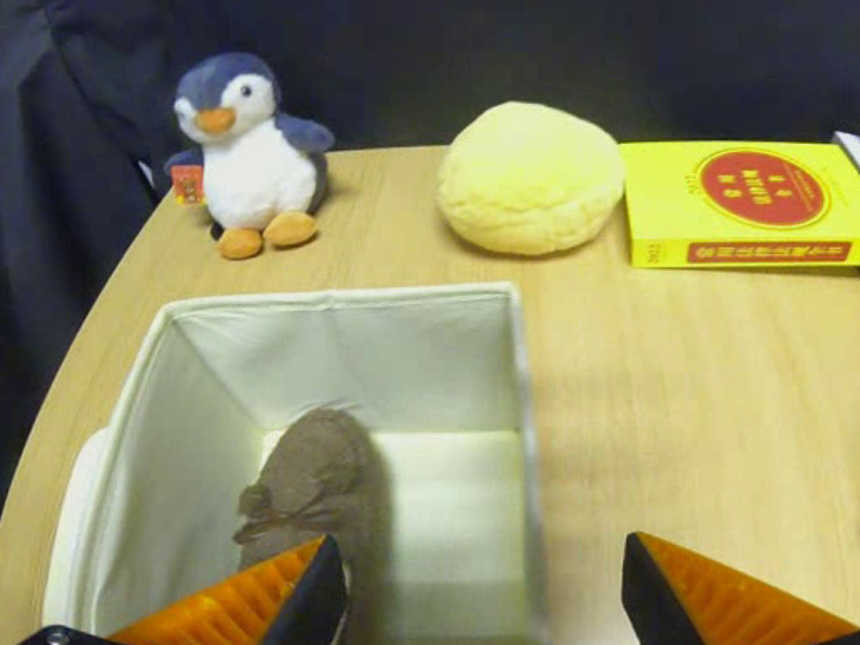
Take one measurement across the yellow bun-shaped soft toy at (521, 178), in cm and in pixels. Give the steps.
Actual span ~ 15.4 cm
Edge pixels: (443, 163), (618, 198)
Apparent span = sqrt((618 - 443)**2 + (198 - 163)**2) = 178 px
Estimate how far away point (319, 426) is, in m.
0.30
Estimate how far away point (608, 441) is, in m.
0.37
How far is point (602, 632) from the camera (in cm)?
27.7
